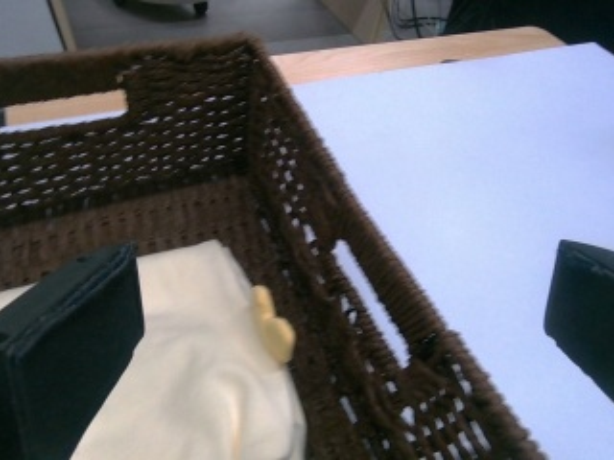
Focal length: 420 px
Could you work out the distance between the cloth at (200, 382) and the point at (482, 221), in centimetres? 28.3 centimetres
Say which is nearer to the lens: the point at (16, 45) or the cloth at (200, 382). the cloth at (200, 382)
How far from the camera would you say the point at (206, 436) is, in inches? 7.1 inches
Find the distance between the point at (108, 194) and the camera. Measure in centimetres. 32.2 centimetres
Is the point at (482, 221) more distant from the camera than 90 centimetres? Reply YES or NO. NO
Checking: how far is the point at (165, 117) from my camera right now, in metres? 0.299 metres
